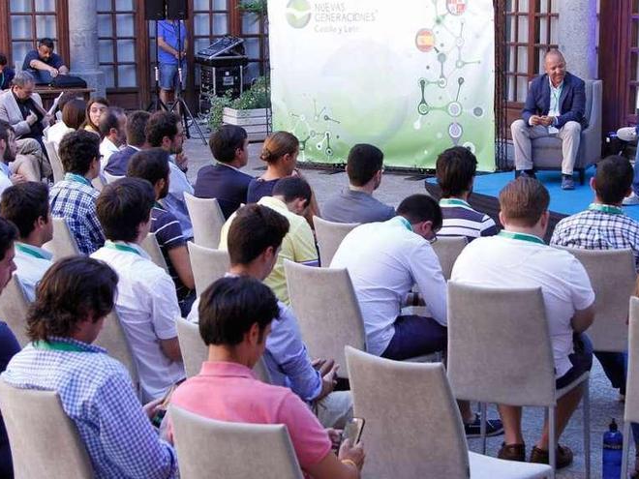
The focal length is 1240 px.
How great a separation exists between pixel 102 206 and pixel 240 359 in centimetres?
165

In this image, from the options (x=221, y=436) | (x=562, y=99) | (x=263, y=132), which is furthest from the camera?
(x=263, y=132)

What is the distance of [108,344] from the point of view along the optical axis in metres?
4.37

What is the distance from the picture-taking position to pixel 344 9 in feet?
38.0

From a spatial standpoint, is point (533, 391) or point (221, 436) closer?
point (221, 436)

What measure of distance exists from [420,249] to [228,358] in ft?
6.12

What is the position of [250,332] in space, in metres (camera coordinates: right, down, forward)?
(-0.17, 0.23, 3.06)

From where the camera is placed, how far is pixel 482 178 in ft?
35.4

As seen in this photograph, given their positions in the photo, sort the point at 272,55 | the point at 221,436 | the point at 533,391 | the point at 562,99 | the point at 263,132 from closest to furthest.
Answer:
the point at 221,436 < the point at 533,391 < the point at 562,99 < the point at 272,55 < the point at 263,132

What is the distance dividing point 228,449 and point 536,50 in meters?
10.3

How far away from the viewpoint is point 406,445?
351cm

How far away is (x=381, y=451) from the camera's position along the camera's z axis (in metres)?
3.57

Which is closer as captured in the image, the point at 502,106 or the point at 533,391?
the point at 533,391

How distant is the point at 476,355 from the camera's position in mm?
4366

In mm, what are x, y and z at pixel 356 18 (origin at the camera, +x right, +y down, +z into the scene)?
(347, -2054, 11535)

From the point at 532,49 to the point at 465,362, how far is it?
8.72 m

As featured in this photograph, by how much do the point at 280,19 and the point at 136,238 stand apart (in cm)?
773

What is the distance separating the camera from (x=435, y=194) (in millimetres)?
10290

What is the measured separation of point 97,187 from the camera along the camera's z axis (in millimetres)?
7293

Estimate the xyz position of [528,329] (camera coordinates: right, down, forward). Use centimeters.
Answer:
(71, 31, 423)

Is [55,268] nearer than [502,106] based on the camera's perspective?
Yes

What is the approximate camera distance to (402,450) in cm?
352

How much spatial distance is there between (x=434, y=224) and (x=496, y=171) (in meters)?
6.52
